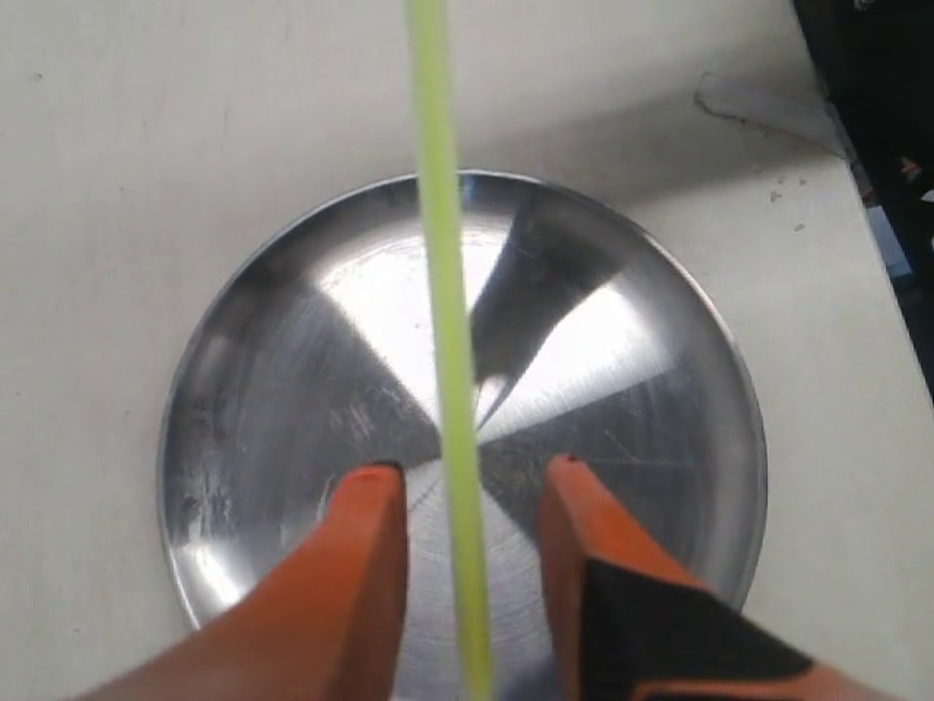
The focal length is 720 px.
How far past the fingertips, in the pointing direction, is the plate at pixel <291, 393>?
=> 0.200 meters.
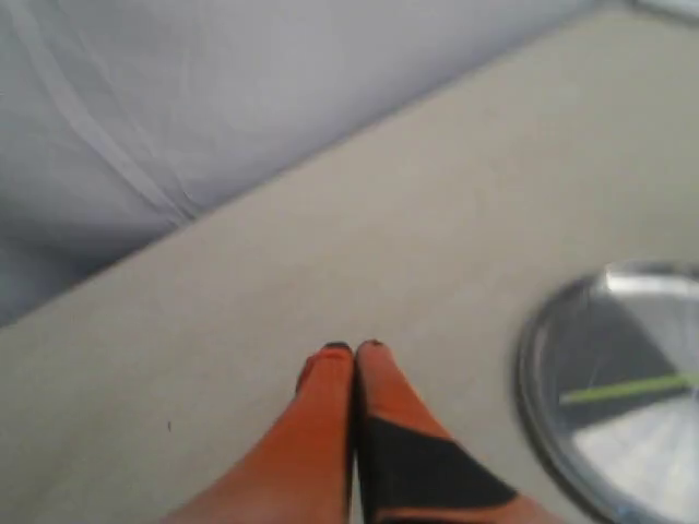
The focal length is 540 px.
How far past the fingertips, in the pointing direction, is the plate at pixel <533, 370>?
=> 0.279 meters.
